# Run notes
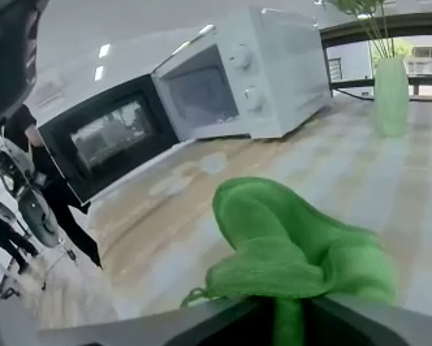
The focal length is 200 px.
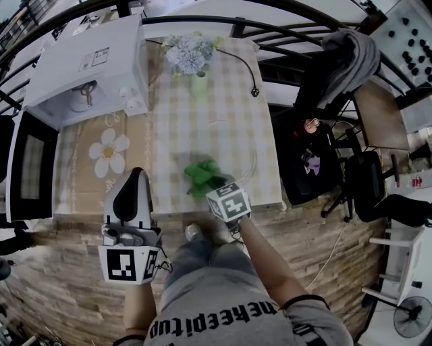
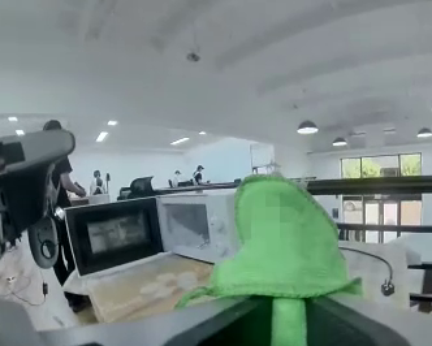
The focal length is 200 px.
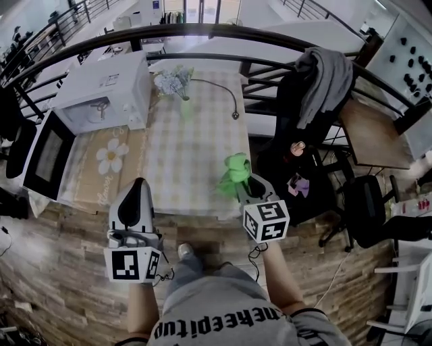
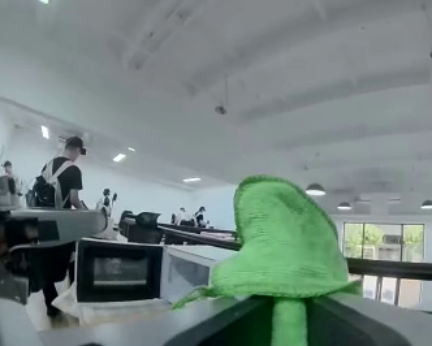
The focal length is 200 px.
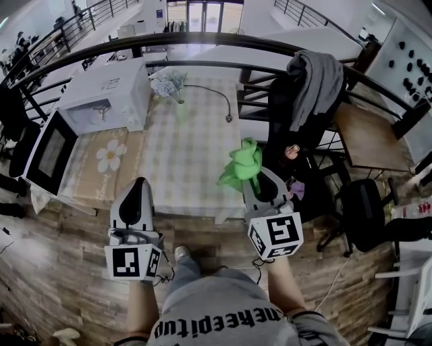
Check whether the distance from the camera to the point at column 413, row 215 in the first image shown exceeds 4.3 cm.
Yes

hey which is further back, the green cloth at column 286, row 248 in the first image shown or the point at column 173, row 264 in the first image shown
The point at column 173, row 264 in the first image shown

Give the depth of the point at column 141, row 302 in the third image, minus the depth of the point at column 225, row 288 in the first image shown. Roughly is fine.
38 cm

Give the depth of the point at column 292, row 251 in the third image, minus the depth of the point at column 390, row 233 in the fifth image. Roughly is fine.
-418 cm

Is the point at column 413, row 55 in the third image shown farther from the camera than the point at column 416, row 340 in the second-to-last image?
Yes

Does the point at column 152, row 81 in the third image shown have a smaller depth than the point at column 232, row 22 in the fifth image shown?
No

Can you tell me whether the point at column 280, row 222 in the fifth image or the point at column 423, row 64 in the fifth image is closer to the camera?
The point at column 280, row 222 in the fifth image

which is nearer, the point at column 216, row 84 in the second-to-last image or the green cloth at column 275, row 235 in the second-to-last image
The green cloth at column 275, row 235 in the second-to-last image

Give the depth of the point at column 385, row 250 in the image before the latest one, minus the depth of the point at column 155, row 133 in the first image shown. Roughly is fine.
362 cm

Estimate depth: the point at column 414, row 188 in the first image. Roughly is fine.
About 13 cm

